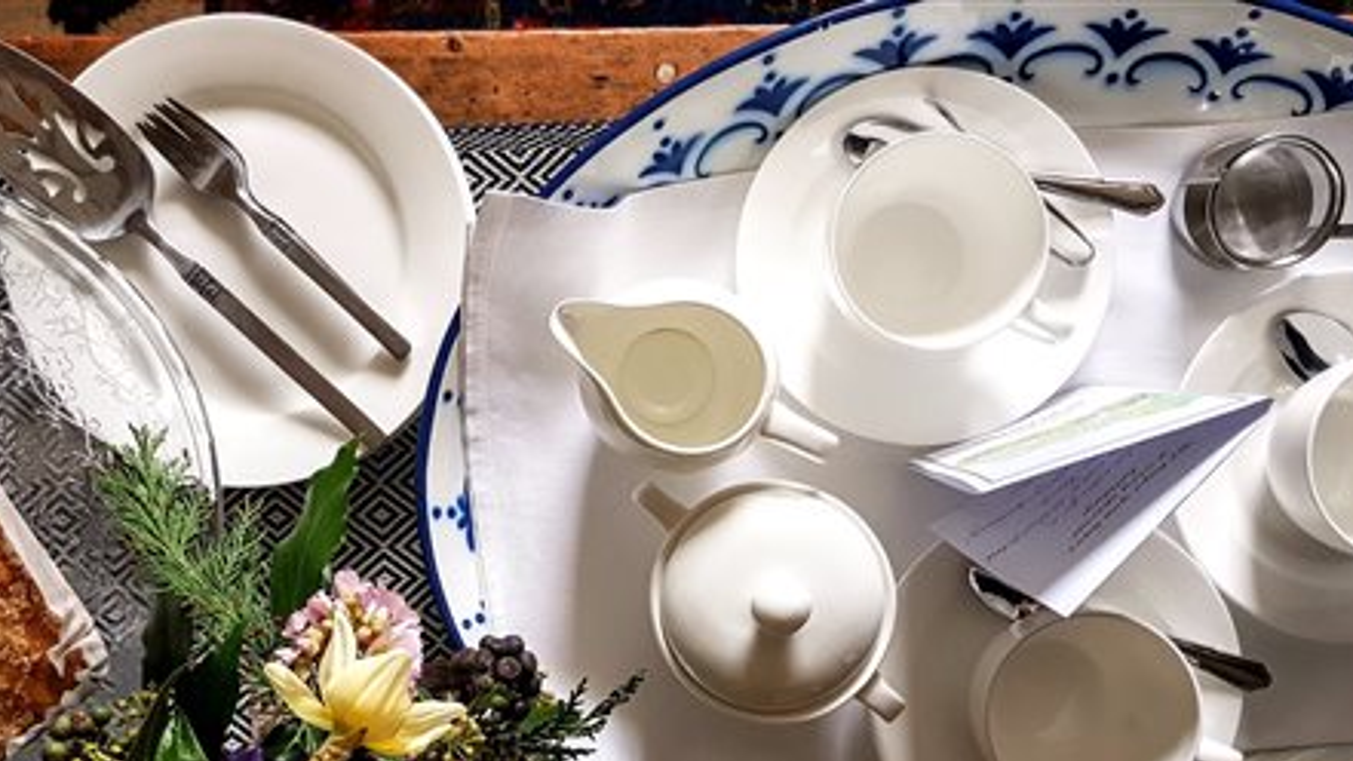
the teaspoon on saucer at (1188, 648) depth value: 1.069 m
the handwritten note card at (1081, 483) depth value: 0.971 m
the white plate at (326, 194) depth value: 1.140 m
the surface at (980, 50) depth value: 1.092 m
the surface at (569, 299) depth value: 1.076 m
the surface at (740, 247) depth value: 1.081 m
